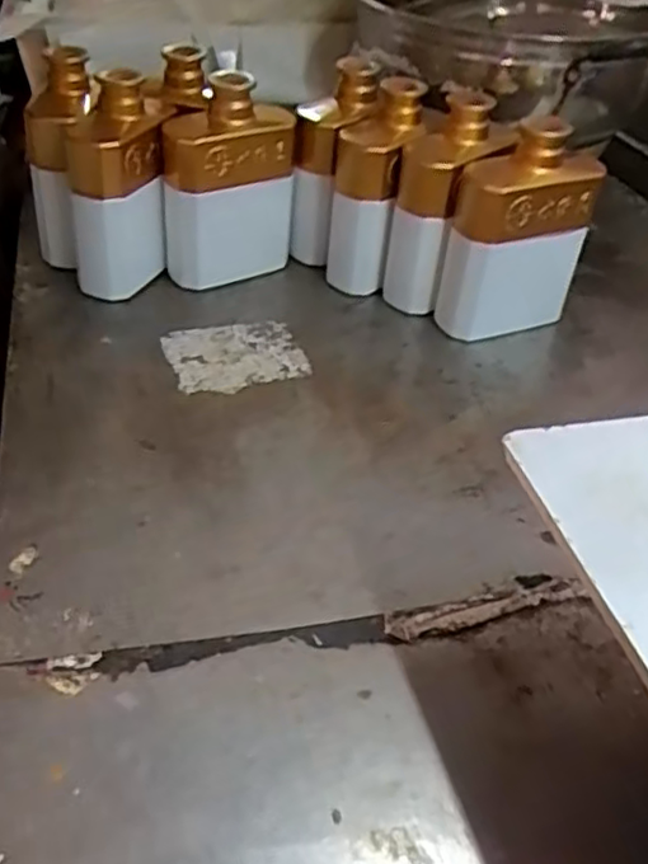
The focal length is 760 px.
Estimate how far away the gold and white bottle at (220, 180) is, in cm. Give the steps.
Edges: (229, 70), (229, 285)
Actual size ≈ 18.7 cm
Size in pixels = 285 - 70 = 215 px
Distance from the camera = focal length * actual size / size in pixels = 760 * 18.7 / 215 = 66.1 cm
